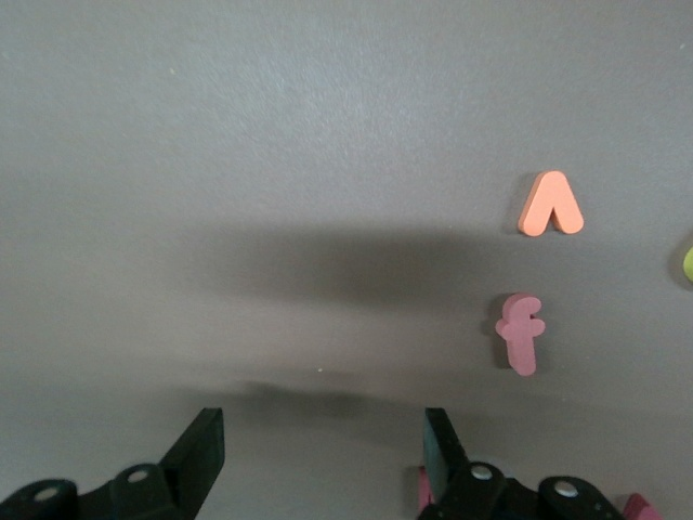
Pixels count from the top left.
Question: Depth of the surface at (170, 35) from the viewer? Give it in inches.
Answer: roughly 6.2in

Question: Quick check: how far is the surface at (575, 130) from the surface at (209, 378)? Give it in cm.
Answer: roughly 18.0cm

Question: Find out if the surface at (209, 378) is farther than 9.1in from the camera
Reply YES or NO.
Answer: NO

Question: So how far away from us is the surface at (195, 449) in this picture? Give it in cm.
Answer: roughly 12.7cm

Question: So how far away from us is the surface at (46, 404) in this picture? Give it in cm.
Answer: roughly 18.9cm

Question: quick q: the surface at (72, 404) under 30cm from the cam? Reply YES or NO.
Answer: YES

